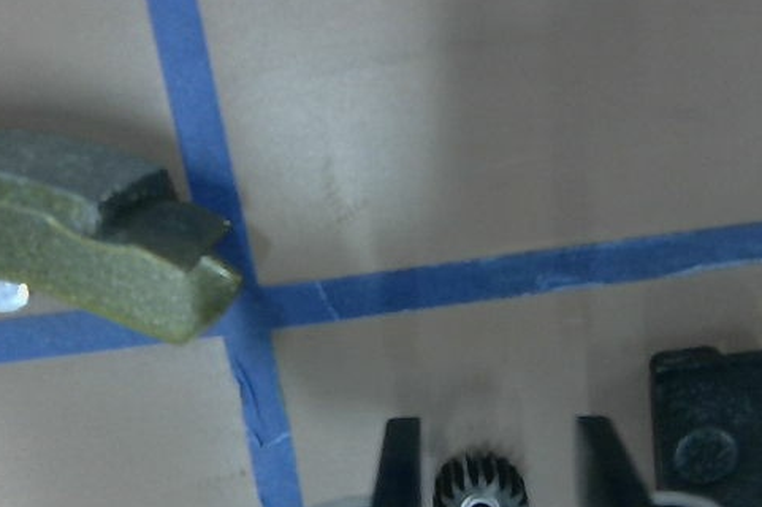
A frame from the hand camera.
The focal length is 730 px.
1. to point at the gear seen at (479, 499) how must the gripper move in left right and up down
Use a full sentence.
To point right at the gear seen at (479, 499), I need to shift 0.1 in to the left and 0.4 in down.
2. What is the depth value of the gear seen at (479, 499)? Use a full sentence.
From the lens, the gear seen at (479, 499) is about 6.5 in away.
